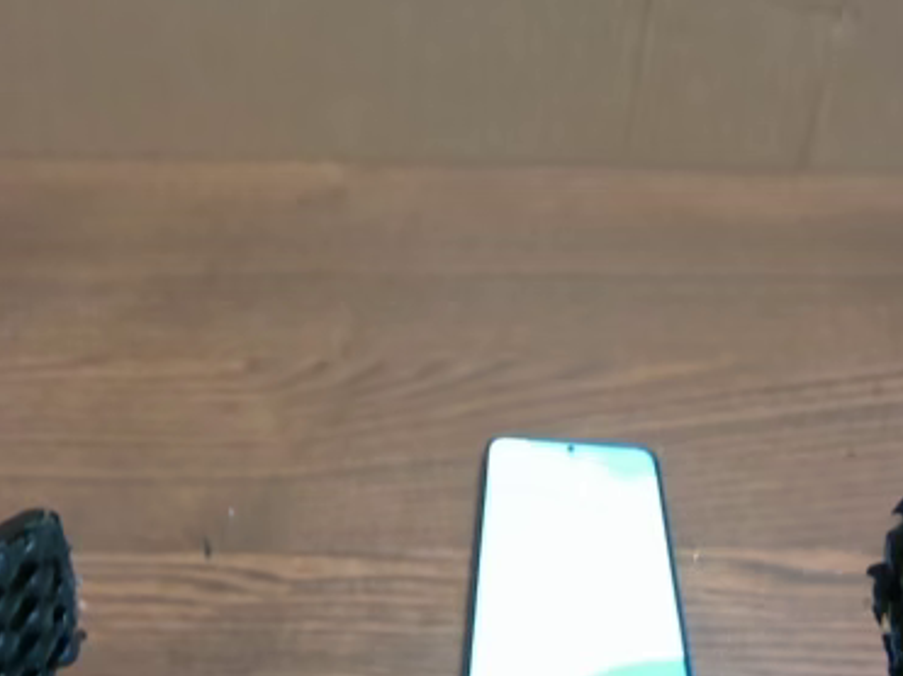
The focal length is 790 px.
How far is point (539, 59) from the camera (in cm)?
59.2
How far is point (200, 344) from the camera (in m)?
0.419
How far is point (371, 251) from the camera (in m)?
0.503
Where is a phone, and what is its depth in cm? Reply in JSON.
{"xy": [580, 648], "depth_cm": 26.9}
